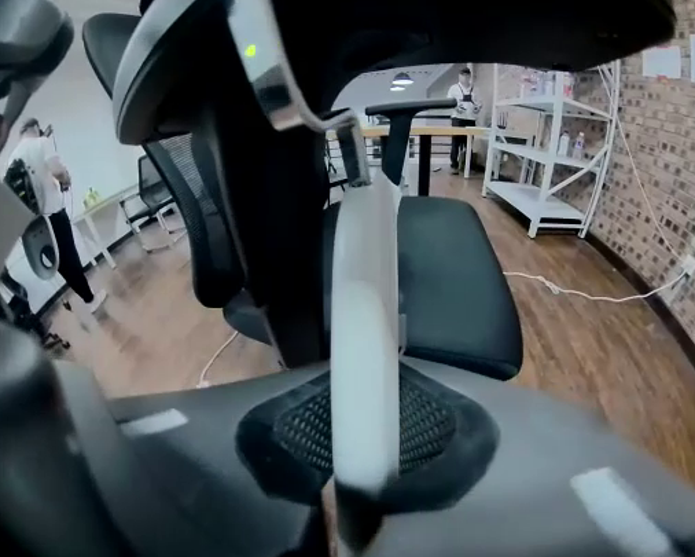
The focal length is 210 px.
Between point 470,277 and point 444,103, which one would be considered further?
point 444,103

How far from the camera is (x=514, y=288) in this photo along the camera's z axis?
0.913m

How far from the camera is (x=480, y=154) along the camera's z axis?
2.607 m

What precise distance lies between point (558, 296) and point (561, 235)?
0.844 metres

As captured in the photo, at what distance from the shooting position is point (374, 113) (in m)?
0.447

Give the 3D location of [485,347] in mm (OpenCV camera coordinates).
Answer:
(151, 81, 201)

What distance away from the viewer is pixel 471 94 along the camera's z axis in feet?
6.780

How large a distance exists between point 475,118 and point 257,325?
372.2cm

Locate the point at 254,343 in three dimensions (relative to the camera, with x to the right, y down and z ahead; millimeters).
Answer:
(-432, 303, 940)

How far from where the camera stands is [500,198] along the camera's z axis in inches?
72.03

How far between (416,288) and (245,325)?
0.901ft

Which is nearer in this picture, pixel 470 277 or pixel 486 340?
pixel 486 340

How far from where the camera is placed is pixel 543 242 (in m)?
1.149

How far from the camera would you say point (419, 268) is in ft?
1.046

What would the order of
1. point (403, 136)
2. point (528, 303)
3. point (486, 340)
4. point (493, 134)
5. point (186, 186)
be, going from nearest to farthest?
point (486, 340) → point (186, 186) → point (403, 136) → point (528, 303) → point (493, 134)

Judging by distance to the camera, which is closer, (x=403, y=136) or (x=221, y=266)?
(x=221, y=266)

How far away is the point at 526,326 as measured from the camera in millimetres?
735

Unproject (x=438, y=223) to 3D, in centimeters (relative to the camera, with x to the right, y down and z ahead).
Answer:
(20.4, -12.2, 42.7)

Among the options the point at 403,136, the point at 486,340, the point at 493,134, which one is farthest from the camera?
the point at 493,134

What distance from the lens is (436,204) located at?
510mm

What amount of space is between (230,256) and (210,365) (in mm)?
830

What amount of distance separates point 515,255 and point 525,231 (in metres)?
0.420

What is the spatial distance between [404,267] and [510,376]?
0.697 feet
